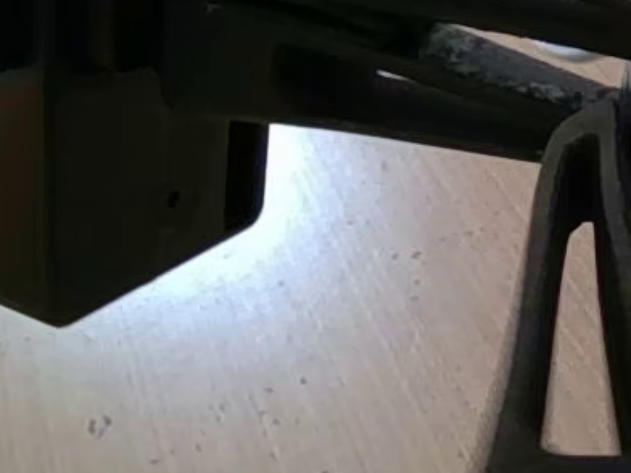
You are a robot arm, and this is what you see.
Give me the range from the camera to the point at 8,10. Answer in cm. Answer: 15.0
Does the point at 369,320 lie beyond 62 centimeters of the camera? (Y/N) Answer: N
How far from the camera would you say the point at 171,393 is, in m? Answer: 0.498
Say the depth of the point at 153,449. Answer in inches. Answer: 19.1
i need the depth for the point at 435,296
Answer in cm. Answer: 45.4
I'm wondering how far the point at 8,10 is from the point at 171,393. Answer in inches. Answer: 14.3
